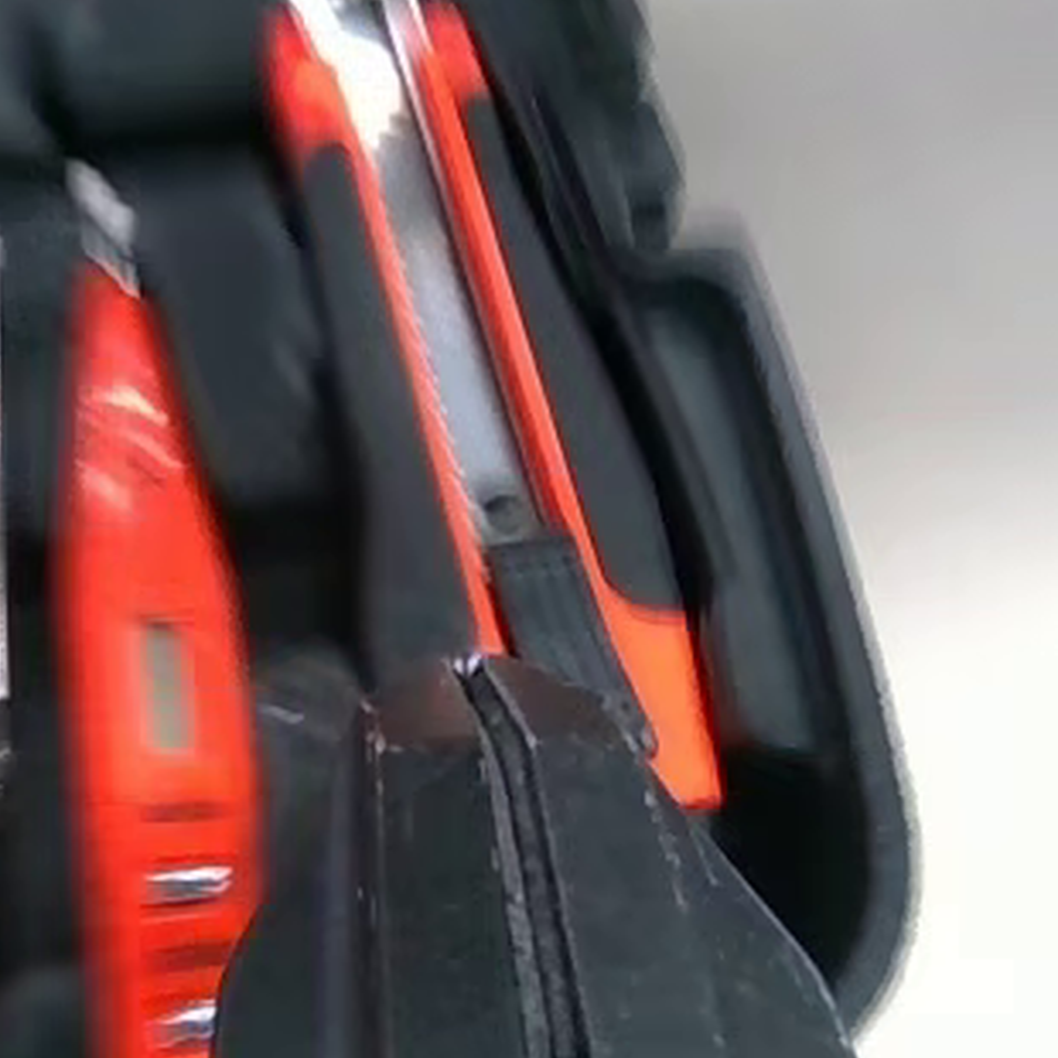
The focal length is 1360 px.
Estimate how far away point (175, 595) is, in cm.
15.2
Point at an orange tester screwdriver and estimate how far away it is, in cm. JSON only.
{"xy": [158, 701], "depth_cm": 14.5}
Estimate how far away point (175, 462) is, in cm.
16.2
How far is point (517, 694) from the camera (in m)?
0.082
